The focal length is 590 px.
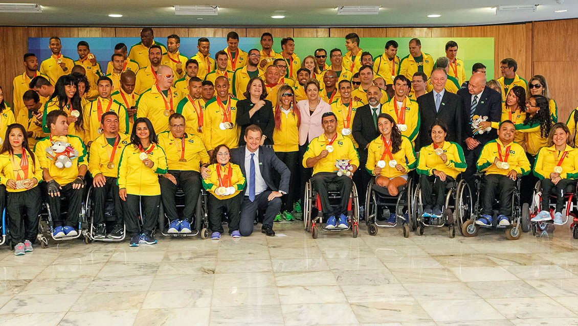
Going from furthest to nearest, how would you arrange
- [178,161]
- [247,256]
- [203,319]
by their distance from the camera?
1. [178,161]
2. [247,256]
3. [203,319]

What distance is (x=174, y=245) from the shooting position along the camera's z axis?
5.47 metres

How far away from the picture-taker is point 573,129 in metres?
6.18

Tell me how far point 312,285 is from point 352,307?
51 cm

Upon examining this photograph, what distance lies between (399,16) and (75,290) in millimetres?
6749

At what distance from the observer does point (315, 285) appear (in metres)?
4.12

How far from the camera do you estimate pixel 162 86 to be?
6.49 meters

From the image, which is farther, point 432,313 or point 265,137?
point 265,137

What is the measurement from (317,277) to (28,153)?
2.90m

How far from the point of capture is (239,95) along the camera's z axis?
750cm

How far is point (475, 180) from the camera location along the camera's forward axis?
5980 mm

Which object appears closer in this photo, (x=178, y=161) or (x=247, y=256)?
(x=247, y=256)

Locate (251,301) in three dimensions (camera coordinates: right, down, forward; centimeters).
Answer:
(-24, 89, 379)

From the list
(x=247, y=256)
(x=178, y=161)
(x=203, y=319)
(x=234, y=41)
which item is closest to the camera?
(x=203, y=319)

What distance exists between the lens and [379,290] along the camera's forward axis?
400 cm

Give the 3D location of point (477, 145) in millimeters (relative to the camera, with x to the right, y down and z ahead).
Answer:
(1998, -187, 6242)

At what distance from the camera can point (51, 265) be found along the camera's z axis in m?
4.75

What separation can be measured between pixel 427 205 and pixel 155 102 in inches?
122

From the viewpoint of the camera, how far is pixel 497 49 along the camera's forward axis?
33.9 ft

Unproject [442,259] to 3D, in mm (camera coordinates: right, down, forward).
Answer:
(1259, 792, 4840)

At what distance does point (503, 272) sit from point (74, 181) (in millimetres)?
3831

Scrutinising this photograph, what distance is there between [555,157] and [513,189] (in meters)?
0.57

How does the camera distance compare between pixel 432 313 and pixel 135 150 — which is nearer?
pixel 432 313
